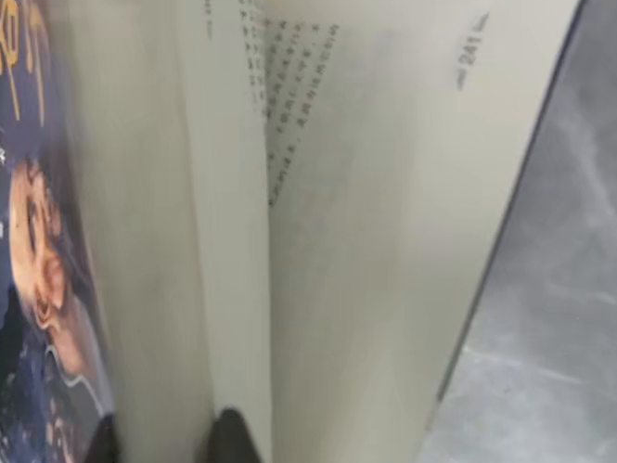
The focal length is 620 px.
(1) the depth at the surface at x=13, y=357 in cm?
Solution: Seen from the camera, the surface at x=13, y=357 lies at a depth of 19.7 centimeters.
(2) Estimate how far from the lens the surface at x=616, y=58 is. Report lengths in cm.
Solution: In camera coordinates, the surface at x=616, y=58 has a depth of 15.7 centimeters.
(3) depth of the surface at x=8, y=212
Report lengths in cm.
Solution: The distance between the lens and the surface at x=8, y=212 is 18.5 centimeters.
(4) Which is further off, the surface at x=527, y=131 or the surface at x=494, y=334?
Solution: Of the surface at x=527, y=131 and the surface at x=494, y=334, the one with the larger depth is the surface at x=494, y=334.
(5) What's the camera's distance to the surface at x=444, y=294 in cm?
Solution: The surface at x=444, y=294 appears at a camera distance of 15.8 centimeters.
